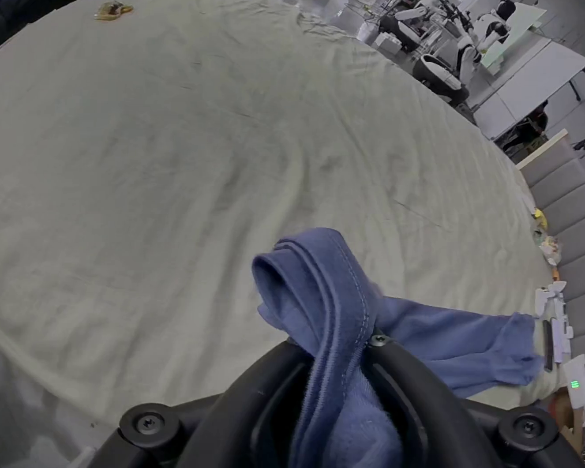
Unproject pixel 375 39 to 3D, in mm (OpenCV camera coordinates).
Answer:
(1009, -2640, 2580)

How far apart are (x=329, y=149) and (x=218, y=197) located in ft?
0.637

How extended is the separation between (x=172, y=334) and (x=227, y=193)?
6.10 inches

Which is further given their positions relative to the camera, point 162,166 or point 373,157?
point 373,157

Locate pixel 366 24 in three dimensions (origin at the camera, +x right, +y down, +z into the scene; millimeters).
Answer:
(1003, -3286, 2900)

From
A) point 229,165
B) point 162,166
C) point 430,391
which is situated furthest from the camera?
point 229,165

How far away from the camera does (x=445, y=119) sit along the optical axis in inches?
28.03

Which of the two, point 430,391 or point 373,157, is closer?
point 430,391

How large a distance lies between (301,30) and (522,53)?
386.6 cm

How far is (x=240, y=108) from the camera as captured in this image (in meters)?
0.337

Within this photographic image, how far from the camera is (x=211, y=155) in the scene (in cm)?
28.5

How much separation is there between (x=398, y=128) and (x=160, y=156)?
0.488 m

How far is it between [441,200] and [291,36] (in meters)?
0.555

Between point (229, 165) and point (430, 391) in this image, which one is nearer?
point (430, 391)

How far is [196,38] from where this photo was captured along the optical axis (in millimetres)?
375

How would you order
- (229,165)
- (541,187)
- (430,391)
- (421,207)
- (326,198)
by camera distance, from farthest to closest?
(541,187), (421,207), (326,198), (229,165), (430,391)

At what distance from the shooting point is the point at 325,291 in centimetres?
9.5

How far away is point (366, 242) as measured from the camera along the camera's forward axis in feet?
1.047

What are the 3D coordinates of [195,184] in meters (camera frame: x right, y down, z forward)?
(-0.108, -0.052, 0.263)

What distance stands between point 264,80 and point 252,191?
0.243 metres

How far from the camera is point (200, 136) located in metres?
0.291

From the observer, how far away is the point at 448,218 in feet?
1.407

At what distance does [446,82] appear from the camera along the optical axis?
2042mm
